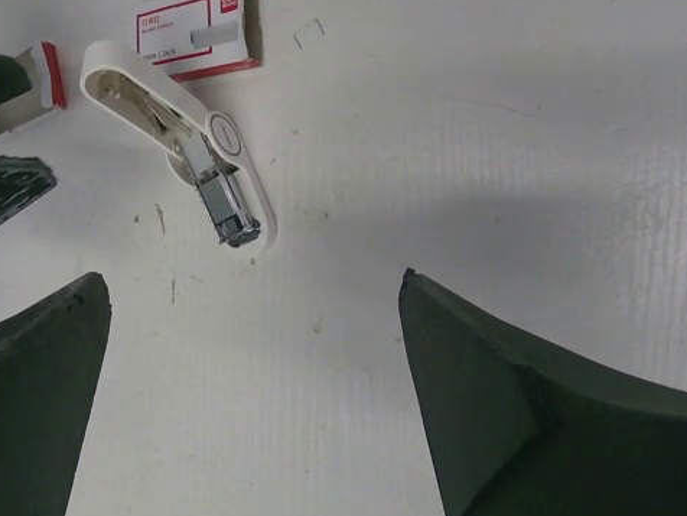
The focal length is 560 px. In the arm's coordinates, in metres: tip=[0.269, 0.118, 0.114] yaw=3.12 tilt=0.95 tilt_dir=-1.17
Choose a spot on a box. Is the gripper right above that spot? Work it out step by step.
Box: pixel (202, 32)
Where the gripper would land: (372, 251)
Offset right in the picture ≈ -0.076 m
Offset up in the picture ≈ 0.096 m
Picture right, in the arm's axes = (cos(yaw), sin(yaw)) = (cos(3.12), sin(3.12)) = (-1.000, 0.022)
Picture up, in the arm's axes = (-sin(yaw), cos(yaw)) = (-0.022, -1.000)
Move = offset right * picture right + offset up * picture up = -0.076 * (-1.000, 0.022) + 0.096 * (-0.022, -1.000) = (0.074, -0.098) m
Target = tip + move = (0.269, 0.118) + (0.074, -0.098) = (0.343, 0.020) m
Length of the move = sqrt(0.074^2 + (-0.098)^2) = 0.123 m
Lined up (within 0.02 m)? 0.123 >= 0.02, so no
